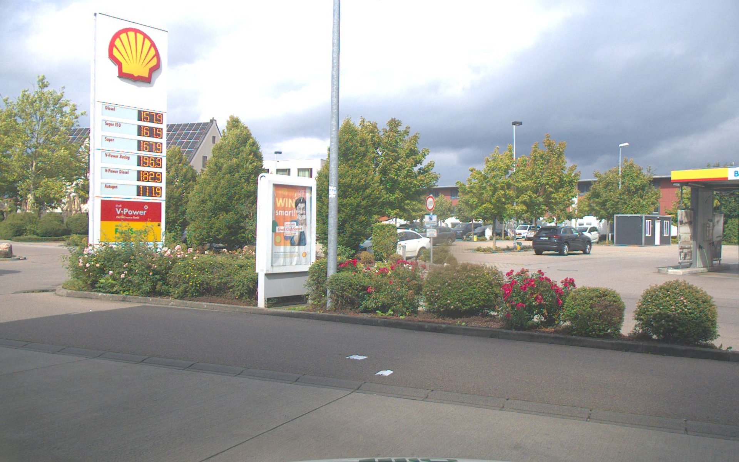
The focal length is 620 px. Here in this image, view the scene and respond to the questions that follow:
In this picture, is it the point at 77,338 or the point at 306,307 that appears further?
the point at 306,307

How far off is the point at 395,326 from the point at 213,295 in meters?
5.12

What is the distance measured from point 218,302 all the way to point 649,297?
8.50 meters

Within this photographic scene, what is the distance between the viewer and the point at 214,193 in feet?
105

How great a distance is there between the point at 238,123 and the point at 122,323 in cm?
2465

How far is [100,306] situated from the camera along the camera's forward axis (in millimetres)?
12909

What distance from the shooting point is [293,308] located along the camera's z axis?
12305 millimetres

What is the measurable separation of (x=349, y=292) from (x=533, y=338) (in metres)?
3.75

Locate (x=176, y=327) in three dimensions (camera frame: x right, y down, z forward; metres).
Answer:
(-3.28, 1.57, 10.22)

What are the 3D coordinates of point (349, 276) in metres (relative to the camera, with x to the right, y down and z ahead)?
(-0.49, 0.88, 11.61)

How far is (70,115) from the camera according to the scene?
62872mm

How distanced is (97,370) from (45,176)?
61891mm

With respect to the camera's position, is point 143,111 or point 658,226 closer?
point 143,111

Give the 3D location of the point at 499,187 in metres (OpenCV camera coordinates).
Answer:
(7.58, -2.32, 38.09)

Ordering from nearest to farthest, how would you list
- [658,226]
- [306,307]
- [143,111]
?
[306,307] < [143,111] < [658,226]

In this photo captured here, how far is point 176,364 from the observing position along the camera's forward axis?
749 cm

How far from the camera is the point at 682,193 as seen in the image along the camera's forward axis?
77.2ft

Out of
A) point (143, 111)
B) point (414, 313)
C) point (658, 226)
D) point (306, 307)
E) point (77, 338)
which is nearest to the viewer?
point (77, 338)

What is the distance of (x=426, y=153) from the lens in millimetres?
31400

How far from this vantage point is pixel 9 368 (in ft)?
23.5

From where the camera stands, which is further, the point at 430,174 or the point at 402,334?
the point at 430,174

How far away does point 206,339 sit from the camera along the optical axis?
9052 millimetres

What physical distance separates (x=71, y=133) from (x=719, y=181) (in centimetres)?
5529
